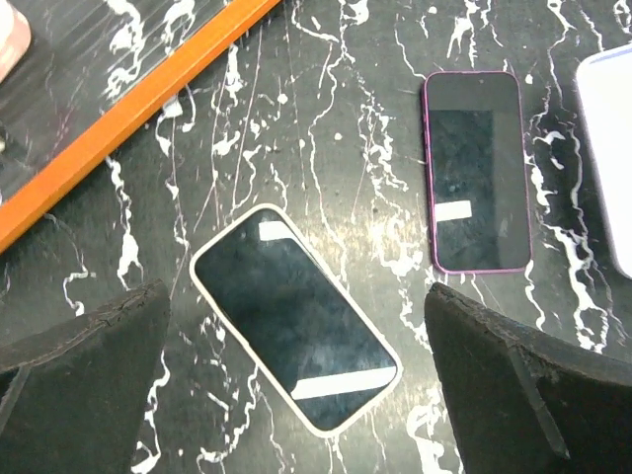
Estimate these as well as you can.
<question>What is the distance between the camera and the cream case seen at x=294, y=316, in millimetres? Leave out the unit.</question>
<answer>282</answer>
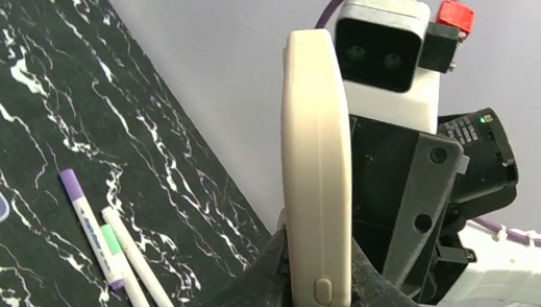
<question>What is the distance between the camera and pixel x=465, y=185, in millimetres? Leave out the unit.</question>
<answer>279</answer>
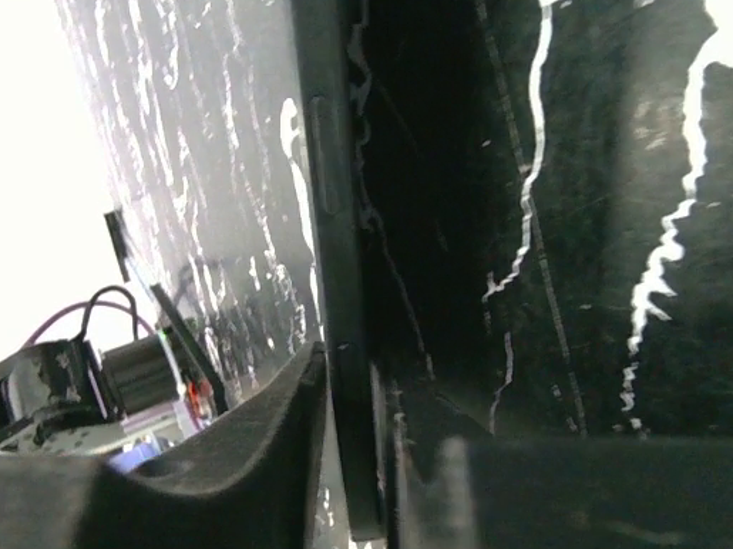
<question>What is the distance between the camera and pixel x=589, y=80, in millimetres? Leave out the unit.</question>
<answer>86</answer>
